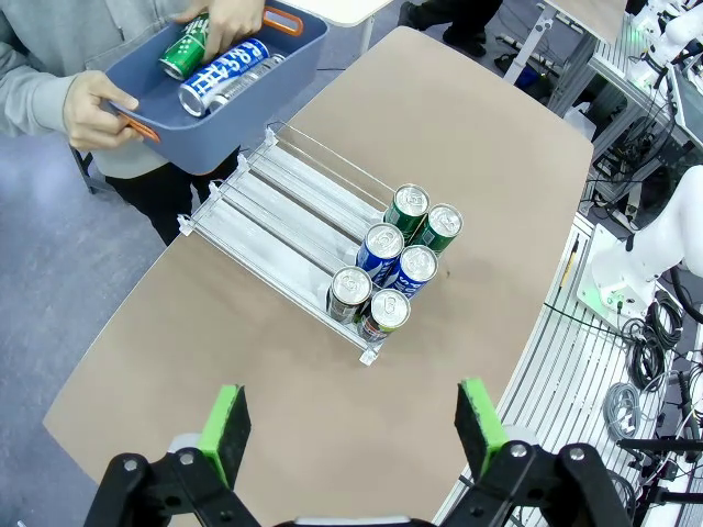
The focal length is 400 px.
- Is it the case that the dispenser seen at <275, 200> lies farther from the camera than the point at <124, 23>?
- yep
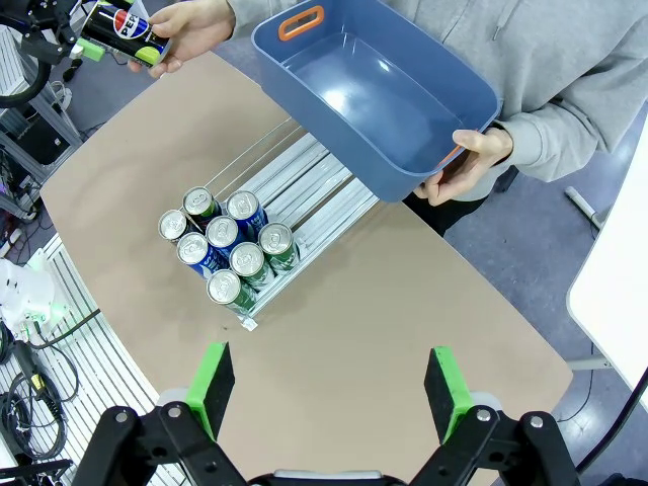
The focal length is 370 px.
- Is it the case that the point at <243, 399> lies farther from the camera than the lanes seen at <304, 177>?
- nope
